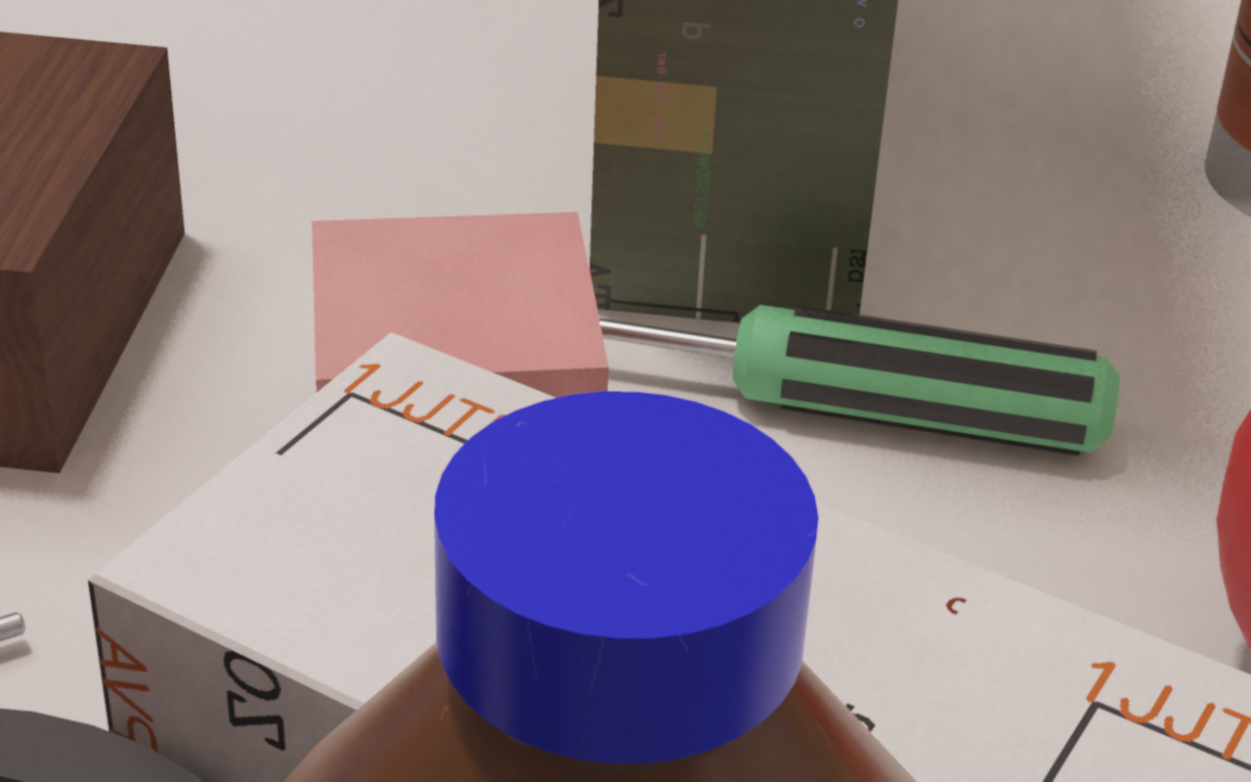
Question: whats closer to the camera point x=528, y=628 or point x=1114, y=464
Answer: Point x=528, y=628

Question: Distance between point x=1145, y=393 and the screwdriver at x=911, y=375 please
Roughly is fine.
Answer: Approx. 6 centimetres

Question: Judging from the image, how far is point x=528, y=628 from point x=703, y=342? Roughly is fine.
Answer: Approx. 27 centimetres

